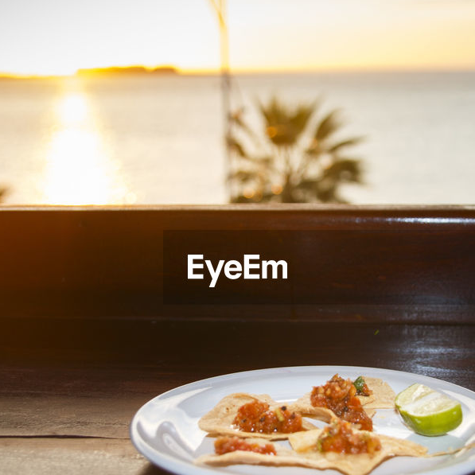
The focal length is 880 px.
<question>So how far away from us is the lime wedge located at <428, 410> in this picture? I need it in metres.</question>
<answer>0.556 m</answer>
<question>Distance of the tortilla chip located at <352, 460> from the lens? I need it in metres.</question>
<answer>0.498 m</answer>
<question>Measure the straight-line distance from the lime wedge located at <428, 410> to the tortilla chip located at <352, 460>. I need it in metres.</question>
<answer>0.079 m</answer>
